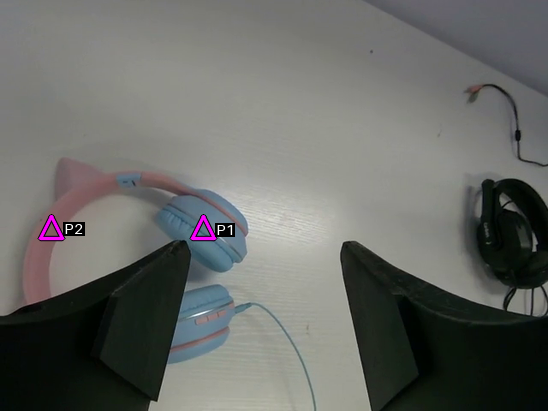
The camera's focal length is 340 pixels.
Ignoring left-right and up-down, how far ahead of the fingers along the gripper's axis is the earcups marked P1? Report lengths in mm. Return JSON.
{"estimate_mm": 89}
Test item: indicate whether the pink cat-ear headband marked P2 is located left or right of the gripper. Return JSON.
{"estimate": "left"}
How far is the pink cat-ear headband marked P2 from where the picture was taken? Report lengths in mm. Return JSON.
{"estimate_mm": 300}
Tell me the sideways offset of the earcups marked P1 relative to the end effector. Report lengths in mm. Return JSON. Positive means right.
{"right_mm": -57}
